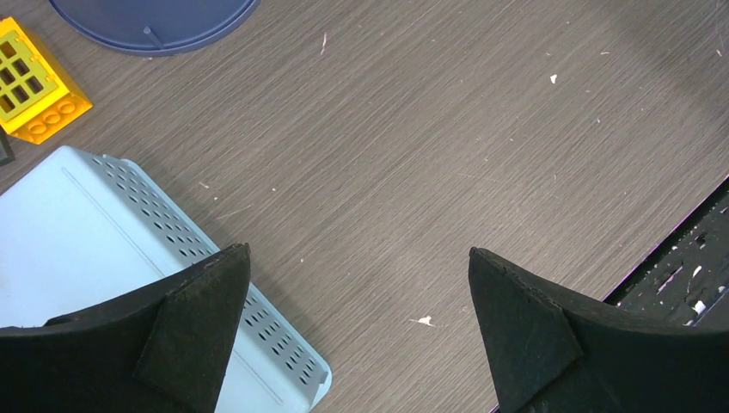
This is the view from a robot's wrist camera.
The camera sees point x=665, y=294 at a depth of 13.9 in.
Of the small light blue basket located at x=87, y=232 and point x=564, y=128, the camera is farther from point x=564, y=128.
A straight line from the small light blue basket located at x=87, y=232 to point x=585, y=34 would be 19.5 in long.
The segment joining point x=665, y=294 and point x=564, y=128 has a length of 7.3 in.
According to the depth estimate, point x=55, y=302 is 10.0 in from the camera.
